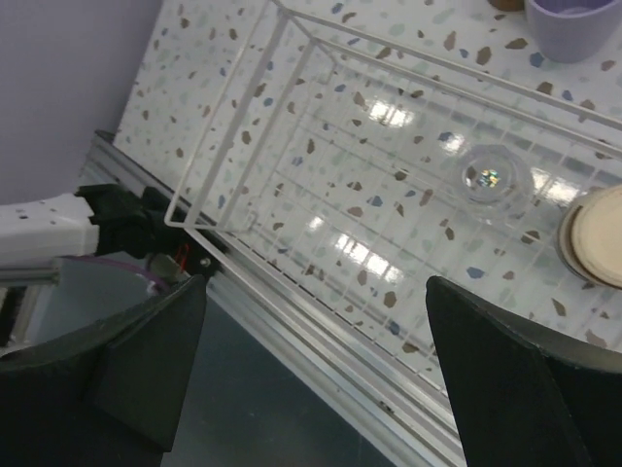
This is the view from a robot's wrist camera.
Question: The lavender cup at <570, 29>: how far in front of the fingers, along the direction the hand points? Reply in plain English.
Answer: 21.9 cm more.

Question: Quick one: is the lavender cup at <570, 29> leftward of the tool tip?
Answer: no

